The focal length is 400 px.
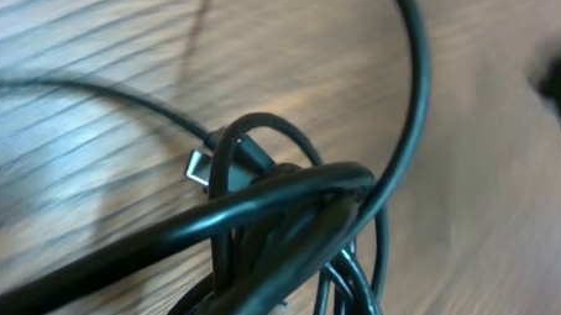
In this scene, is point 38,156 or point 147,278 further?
point 147,278

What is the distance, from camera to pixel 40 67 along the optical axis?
5.35 inches

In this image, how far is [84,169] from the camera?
143 millimetres

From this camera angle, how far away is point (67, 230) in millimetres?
137

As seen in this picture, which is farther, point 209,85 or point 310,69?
point 310,69

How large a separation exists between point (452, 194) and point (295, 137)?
0.153 m

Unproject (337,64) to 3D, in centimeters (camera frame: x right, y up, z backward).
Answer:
(3.1, 5.1, -23.1)

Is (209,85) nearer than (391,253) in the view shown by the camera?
Yes

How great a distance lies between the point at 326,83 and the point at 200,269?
0.394ft

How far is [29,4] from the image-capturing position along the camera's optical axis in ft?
0.444

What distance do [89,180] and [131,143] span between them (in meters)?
0.022

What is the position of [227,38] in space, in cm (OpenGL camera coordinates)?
(-2.5, 5.4, -18.7)

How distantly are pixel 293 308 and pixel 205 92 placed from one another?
115mm

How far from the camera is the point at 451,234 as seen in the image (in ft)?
0.959

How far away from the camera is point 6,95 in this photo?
129mm

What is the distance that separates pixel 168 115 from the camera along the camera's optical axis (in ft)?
0.543

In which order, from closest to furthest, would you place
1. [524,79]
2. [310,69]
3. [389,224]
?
[310,69]
[389,224]
[524,79]

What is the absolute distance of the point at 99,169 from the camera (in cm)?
14.6

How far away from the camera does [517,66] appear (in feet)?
1.209

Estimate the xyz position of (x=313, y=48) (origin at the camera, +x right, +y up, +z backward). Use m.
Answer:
(0.017, 0.058, -0.220)

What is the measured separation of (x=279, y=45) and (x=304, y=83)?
2.4 cm

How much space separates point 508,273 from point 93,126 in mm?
340

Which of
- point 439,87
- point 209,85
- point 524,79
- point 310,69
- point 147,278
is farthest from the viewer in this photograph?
point 524,79
